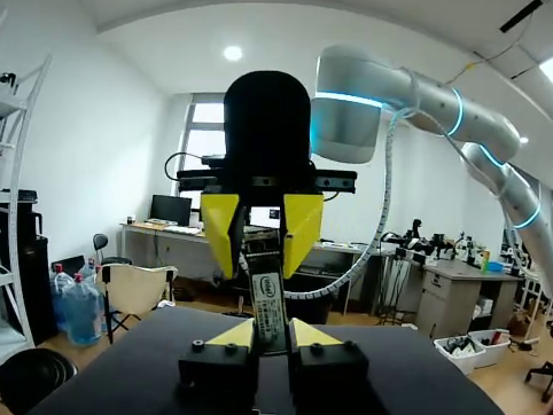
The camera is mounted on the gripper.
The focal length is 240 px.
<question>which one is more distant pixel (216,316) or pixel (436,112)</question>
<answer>Pixel (216,316) is the more distant one.</answer>
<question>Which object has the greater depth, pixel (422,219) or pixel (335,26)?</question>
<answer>That's pixel (422,219).</answer>
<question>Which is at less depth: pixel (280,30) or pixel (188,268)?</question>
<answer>The nearer one is pixel (280,30).</answer>
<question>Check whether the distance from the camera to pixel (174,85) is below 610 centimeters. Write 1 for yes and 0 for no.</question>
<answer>1</answer>
